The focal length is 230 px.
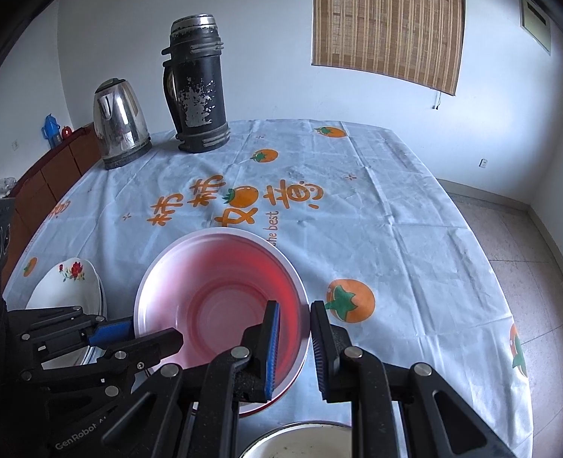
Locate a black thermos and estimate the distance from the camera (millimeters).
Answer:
[196,87], 391 millimeters

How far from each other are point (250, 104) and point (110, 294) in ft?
5.564

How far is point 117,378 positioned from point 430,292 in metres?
0.296

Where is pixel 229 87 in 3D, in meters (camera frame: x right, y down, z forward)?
(-0.397, -1.073, 1.480)

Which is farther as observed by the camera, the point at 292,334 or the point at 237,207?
the point at 237,207

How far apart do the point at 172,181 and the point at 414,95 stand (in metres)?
1.807

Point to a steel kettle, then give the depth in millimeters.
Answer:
(117, 124), 446 millimeters

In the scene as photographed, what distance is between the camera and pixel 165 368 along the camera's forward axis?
6.3cm

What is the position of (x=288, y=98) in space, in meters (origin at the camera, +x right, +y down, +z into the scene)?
(0.041, -0.971, 1.525)

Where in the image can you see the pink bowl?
(214,297)

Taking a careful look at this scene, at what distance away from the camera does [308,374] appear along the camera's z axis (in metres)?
0.169

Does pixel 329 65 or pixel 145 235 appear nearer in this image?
pixel 145 235

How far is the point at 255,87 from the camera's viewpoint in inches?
58.08

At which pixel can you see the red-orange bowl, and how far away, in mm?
(224, 315), 167 mm

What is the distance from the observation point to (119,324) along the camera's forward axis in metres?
0.114

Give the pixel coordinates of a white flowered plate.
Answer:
(68, 286)

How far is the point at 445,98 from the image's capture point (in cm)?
127.4

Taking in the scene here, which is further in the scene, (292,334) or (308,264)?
(308,264)

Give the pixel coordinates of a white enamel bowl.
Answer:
(299, 455)

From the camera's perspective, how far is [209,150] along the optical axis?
49.3 centimetres

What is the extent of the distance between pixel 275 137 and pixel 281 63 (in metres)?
1.249

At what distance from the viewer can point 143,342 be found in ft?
0.335

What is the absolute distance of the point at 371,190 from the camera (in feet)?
1.200
